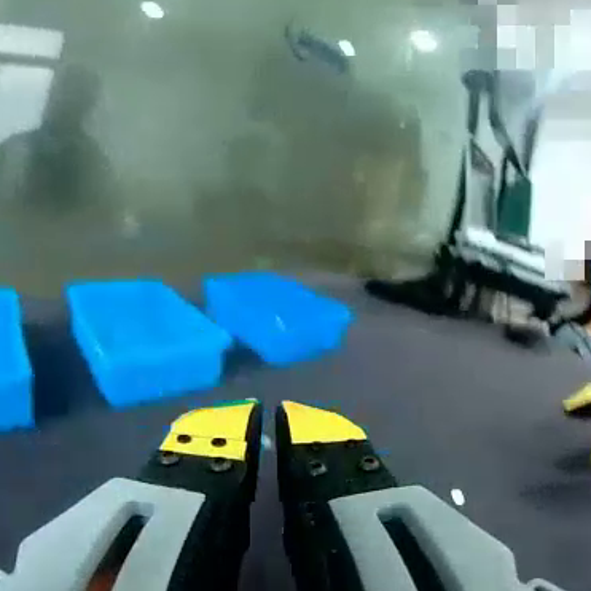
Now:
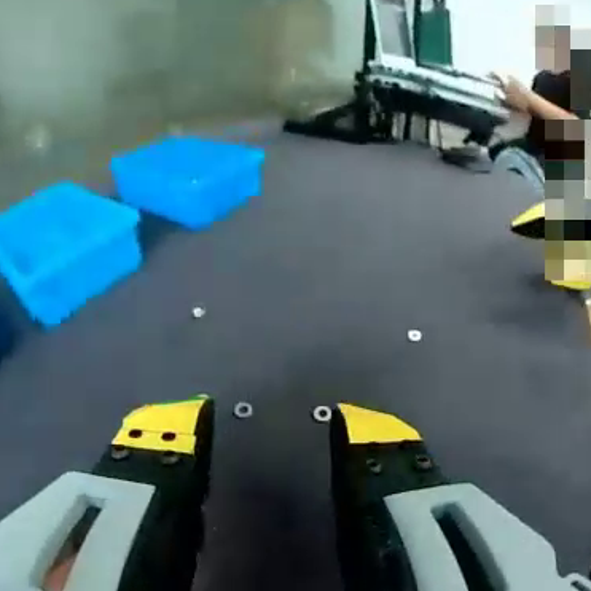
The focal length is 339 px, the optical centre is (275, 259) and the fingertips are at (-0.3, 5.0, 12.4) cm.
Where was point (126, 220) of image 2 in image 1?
[220, 342]
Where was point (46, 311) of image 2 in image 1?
[116, 393]
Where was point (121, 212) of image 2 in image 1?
[216, 332]
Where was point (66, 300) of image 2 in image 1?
[138, 390]
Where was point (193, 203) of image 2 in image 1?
[276, 339]
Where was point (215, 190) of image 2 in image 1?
[299, 332]
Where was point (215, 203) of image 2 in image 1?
[297, 345]
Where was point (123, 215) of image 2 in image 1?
[217, 336]
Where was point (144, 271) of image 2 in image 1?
[220, 391]
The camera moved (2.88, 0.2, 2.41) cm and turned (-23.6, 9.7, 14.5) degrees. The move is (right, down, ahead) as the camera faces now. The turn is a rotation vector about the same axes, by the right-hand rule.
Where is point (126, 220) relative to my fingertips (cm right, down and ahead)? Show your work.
Same point in image 1: (220, 342)
Lens distortion: too large to triangulate
Estimated depth ≈ 26.0 cm
Right of the camera ≈ -12.3 cm
Down from the camera ≈ -3.2 cm
From the fingertips = (right, down, depth) - fingertips = (-12.3, -3.2, 26.0) - (-0.3, 5.0, 12.4) = (-12.0, -8.2, 13.6) cm
Would closing now pinch that exact spot? no
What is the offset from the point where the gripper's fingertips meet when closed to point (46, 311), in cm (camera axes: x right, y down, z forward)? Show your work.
Same point in image 1: (116, 393)
Lens distortion: too large to triangulate
Estimated depth ≈ 21.6 cm
Right of the camera ≈ -17.6 cm
Down from the camera ≈ 4.0 cm
From the fingertips = (right, down, depth) - fingertips = (-17.6, 4.0, 21.6) - (-0.3, 5.0, 12.4) = (-17.3, -1.0, 9.2) cm
Would closing now pinch that exact spot? no
